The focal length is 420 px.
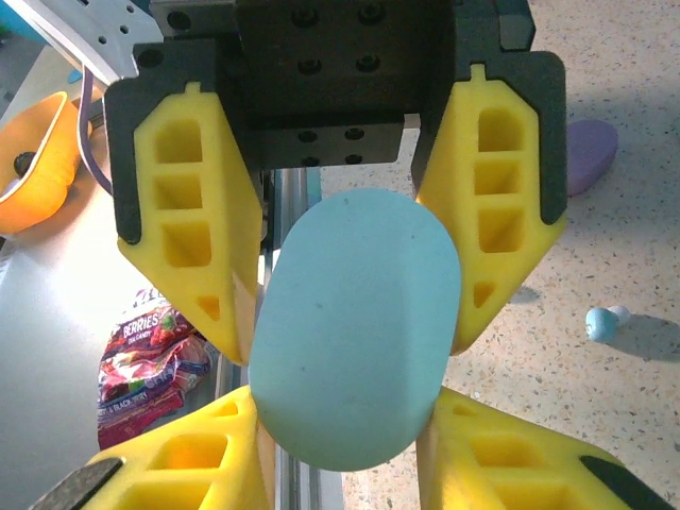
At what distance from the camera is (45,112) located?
0.715 meters

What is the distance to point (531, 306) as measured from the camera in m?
0.277

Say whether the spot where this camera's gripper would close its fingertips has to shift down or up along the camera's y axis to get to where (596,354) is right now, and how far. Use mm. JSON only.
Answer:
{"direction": "down", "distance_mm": 22}

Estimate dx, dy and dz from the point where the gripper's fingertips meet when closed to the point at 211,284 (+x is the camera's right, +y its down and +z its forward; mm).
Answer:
(-31, -29, 1)

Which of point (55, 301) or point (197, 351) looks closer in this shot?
point (197, 351)

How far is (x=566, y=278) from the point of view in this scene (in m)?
0.276

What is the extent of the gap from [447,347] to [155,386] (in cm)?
29.2

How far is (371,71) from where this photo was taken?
0.120 m

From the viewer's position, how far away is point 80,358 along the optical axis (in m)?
0.439

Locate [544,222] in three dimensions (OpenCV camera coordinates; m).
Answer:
(0.047, -0.008, 0.095)

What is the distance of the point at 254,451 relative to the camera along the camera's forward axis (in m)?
0.069

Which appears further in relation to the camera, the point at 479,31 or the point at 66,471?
the point at 66,471

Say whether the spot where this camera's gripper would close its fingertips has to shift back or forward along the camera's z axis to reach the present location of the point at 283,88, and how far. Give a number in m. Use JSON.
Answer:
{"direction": "forward", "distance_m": 0.030}

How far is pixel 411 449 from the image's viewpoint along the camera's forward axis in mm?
260

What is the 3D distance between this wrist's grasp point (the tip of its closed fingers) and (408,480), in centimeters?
19.4

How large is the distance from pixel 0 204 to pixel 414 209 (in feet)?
2.274

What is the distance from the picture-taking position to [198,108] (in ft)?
0.321

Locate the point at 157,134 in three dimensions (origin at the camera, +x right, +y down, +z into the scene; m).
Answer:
(-0.043, -0.029, 0.097)

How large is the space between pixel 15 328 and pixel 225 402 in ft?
1.922

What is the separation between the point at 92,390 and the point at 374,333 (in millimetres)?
427

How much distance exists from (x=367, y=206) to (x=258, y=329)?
0.034 meters

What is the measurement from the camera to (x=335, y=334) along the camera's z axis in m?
0.082

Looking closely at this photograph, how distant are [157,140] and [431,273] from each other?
0.070 m

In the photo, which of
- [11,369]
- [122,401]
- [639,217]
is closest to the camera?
[639,217]

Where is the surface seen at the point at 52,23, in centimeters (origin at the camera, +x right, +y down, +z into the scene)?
(-20.4, -16.6, 29.1)

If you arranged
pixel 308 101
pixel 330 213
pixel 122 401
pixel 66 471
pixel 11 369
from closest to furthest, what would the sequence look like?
pixel 330 213
pixel 308 101
pixel 122 401
pixel 66 471
pixel 11 369
